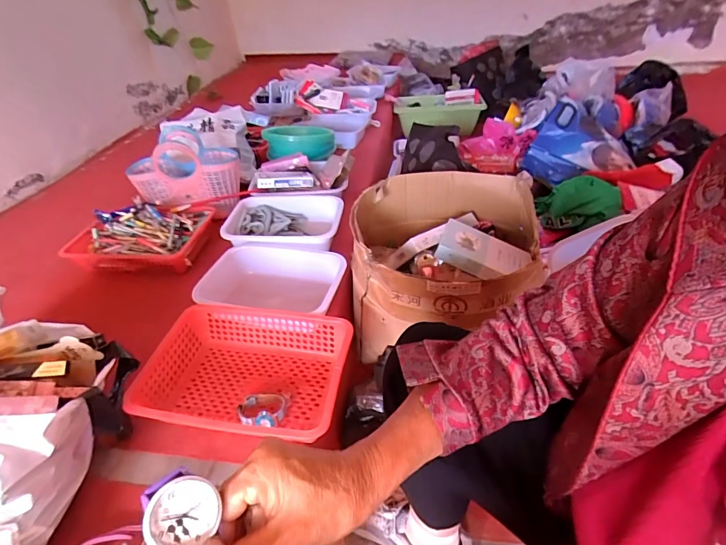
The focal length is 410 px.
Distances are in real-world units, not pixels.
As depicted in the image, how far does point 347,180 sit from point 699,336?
1.039m

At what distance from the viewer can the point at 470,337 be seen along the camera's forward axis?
14.40 inches

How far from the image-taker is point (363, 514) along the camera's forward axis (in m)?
0.259

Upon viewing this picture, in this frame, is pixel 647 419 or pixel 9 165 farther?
pixel 9 165

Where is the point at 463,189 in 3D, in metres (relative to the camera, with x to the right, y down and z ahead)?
(0.242, -0.200, 0.972)

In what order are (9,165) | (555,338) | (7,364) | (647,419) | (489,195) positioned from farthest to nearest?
1. (9,165)
2. (489,195)
3. (7,364)
4. (555,338)
5. (647,419)

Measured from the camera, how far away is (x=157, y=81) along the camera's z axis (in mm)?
2127

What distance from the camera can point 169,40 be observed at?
2118 mm

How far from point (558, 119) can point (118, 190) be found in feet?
5.133

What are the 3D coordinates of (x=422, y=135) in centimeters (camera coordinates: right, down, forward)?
(18.5, -42.8, 126.9)

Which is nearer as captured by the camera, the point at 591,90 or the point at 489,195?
the point at 489,195

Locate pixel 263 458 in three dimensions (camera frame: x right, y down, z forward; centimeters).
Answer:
(-6.1, 11.4, 24.8)

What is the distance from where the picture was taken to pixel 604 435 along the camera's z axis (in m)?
0.225

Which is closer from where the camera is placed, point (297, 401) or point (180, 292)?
point (297, 401)

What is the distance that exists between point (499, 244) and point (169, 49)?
2151mm

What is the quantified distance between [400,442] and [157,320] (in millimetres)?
885

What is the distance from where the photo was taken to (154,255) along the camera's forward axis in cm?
95.8

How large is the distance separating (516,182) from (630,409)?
0.778 metres

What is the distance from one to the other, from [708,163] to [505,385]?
0.208 m

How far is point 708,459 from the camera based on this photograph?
0.194 meters

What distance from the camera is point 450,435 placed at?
0.313 m

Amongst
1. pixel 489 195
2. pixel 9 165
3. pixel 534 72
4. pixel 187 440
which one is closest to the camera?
pixel 187 440

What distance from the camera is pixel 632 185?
1.118 metres
